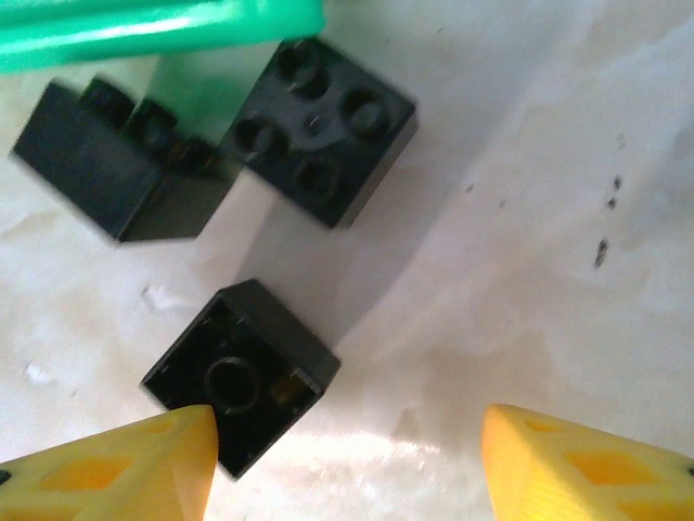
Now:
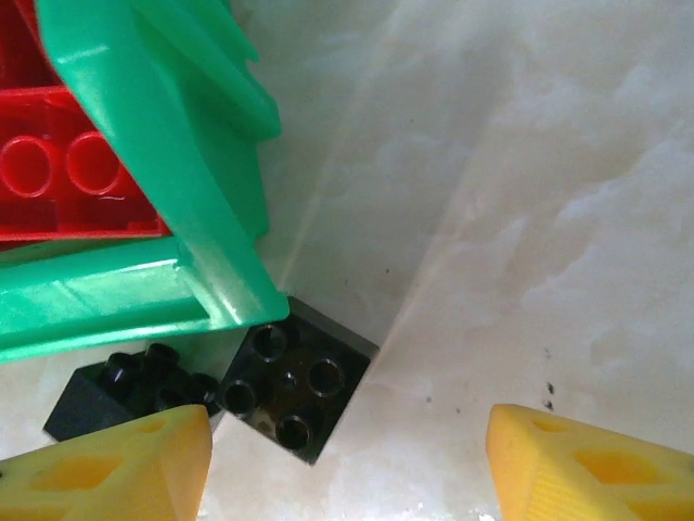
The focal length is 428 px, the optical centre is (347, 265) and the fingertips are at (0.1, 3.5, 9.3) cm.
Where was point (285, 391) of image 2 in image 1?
[306, 139]
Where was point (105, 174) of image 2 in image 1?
out of view
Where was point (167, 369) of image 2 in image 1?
[164, 123]
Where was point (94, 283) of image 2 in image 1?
out of view
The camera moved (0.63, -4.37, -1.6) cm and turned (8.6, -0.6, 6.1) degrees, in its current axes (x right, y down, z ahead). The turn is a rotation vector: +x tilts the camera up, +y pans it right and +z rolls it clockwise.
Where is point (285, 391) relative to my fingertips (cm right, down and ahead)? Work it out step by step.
In image 1: (306, 139)
Lens distortion: small
Corrected for the turn = (306, 139) rotated by (-8.6, 0.6, -6.1) degrees = (302, 211)
Shift in y = 211 - 391 = -180 px
Pixels from centre = 211 - 265 = -54 px
Depth = (focal length · move down - pixels from centre · move ahead) / shift = (428 · (-4.37) - (-54) · (-1.6)) / (-180) = (-1870.36 - 86.4) / (-180) = -1956.76 / (-180) = 10.9 cm
Right of the camera = (x - centre x) · depth / focal length = (285 - 347) · 10.9 / 428 = -1.6 cm
Down from the camera = (y - centre y) · depth / focal length = (391 - 265) · 10.9 / 428 = 3.2 cm
From the fingertips = (right, down, depth) - fingertips = (-1.6, 3.2, 10.9) - (0.1, 3.5, 9.3) = (-1.7, -0.3, 1.6) cm
Between the fingers? no
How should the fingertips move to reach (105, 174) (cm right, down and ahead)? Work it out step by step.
In image 1: out of view, so can't triangulate
Depth ≈ 9.1 cm
Right of the camera = (x - centre x) · depth / focal length = (105 - 347) · 9.1 / 428 = -5.1 cm
Down from the camera = (y - centre y) · depth / focal length = (174 - 265) · 9.1 / 428 = -1.9 cm
From the fingertips = (right, down, depth) - fingertips = (-5.1, -1.9, 9.1) - (0.1, 3.5, 9.3) = (-5.2, -5.4, -0.2) cm
Between the fingers? no
